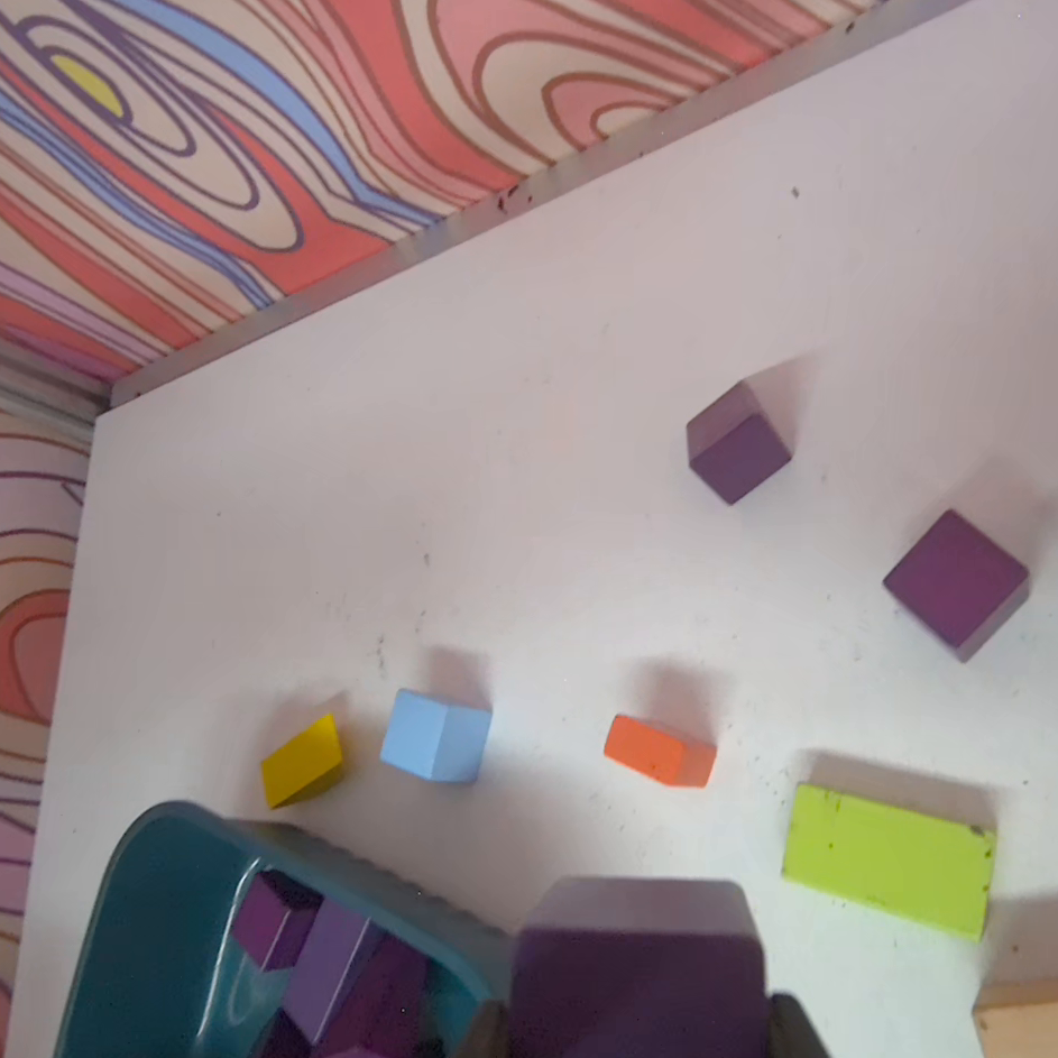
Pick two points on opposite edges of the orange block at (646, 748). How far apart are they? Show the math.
Physical size ≈ 4.0 cm
Opposite edges: (608, 734), (711, 773)
Apparent size = √((711 - 608)² + (773 - 734)²) = 110 px
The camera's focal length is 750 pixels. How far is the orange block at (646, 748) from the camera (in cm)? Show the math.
Distance = focal length · physical size / apparent size = 750 · 4.0 / 110 = 27.3 cm
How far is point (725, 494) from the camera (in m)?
0.293
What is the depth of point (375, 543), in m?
0.397
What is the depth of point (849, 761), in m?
0.262
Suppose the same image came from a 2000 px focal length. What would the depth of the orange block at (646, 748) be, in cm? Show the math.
Distance = focal length · physical size / apparent size = 2000 · 4.0 / 110 = 72.7 cm
